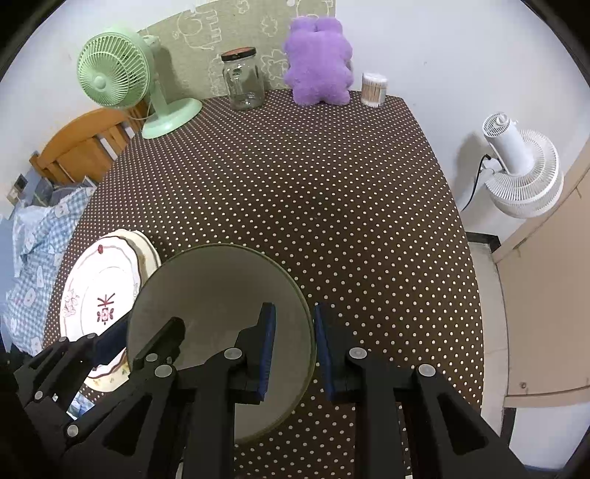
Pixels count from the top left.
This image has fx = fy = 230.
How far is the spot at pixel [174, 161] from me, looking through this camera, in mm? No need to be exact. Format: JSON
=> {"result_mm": 355}
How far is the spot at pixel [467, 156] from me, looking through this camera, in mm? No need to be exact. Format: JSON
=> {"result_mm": 546}
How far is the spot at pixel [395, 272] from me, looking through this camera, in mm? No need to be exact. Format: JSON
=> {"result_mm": 232}
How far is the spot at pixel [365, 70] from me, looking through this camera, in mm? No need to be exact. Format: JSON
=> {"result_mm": 397}
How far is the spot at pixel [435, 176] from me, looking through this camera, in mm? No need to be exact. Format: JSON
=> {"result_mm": 295}
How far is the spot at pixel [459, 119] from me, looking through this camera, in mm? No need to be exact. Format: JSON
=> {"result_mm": 440}
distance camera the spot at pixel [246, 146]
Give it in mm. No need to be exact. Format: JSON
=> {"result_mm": 348}
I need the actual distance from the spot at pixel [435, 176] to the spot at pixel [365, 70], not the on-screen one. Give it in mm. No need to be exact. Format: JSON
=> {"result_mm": 335}
